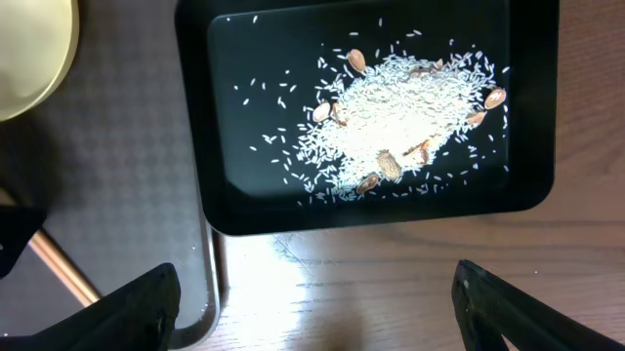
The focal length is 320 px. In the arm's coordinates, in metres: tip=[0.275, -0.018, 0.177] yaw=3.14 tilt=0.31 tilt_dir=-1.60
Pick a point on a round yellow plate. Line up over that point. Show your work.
Round yellow plate: pixel (37, 22)
Going straight down, the gripper lands at: (309, 187)
Gap right in the picture ~ -0.222 m
Gap up in the picture ~ 0.138 m
Picture right, in the arm's axes = (cos(yaw), sin(yaw)) = (cos(3.14), sin(3.14)) = (-1.000, 0.002)
Picture up, in the arm's axes = (-sin(yaw), cos(yaw)) = (-0.002, -1.000)
Move = gap right * picture right + gap up * picture up = -0.222 * (-1.000, 0.002) + 0.138 * (-0.002, -1.000) = (0.222, -0.138) m
Target = tip + move = (0.275, -0.018) + (0.222, -0.138) = (0.497, -0.156) m
Distance to move = sqrt(0.222**2 + (-0.138)**2) = 0.261 m
Already lined up (within 0.02 m)? 0.261 >= 0.02, so no
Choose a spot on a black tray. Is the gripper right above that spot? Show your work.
Black tray: pixel (237, 50)
Going straight down, the gripper lands at: (309, 187)
Gap right in the picture ~ -0.059 m
Gap up in the picture ~ 0.117 m
Picture right, in the arm's axes = (cos(yaw), sin(yaw)) = (cos(3.14), sin(3.14)) = (-1.000, 0.002)
Picture up, in the arm's axes = (-sin(yaw), cos(yaw)) = (-0.002, -1.000)
Move = gap right * picture right + gap up * picture up = -0.059 * (-1.000, 0.002) + 0.117 * (-0.002, -1.000) = (0.059, -0.117) m
Target = tip + move = (0.275, -0.018) + (0.059, -0.117) = (0.334, -0.135) m
Distance to move = sqrt(0.059**2 + (-0.117)**2) = 0.131 m
Lined up (within 0.02 m)? 0.131 >= 0.02, so no
